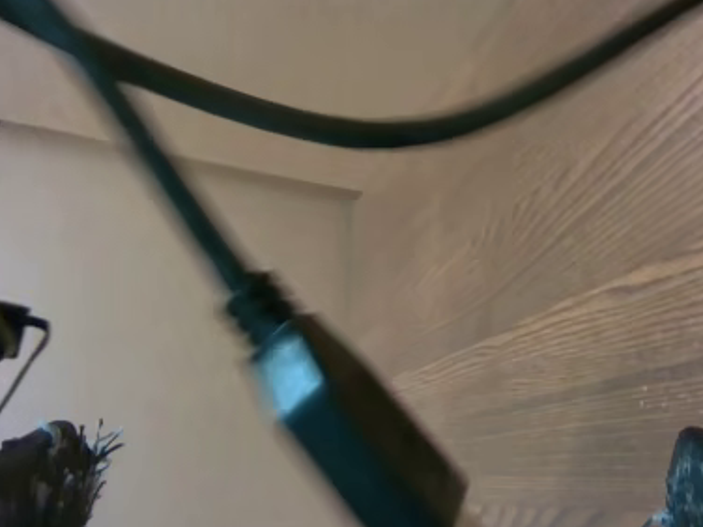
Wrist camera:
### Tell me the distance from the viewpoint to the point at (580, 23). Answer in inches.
Maybe 21.0 in.

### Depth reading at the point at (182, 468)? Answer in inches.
37.6 in.

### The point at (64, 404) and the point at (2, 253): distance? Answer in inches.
Somewhere around 10.5 in.

